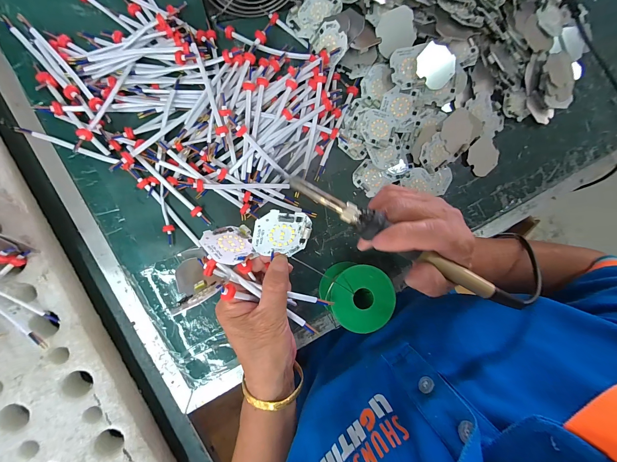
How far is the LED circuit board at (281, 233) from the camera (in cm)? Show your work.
Edges: (252, 233), (311, 233)
True size ≈ 5.0 cm
Apparent size = 311 - 252 = 59 px
Focal length ≈ 270 px
Distance = focal length × true size / apparent size = 270 × 5.0 / 59 = 22.9 cm
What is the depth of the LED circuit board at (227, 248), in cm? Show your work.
Edges: (201, 245), (252, 245)
True size ≈ 4.5 cm
Apparent size = 252 - 201 = 51 px
Distance = focal length × true size / apparent size = 270 × 4.5 / 51 = 23.8 cm
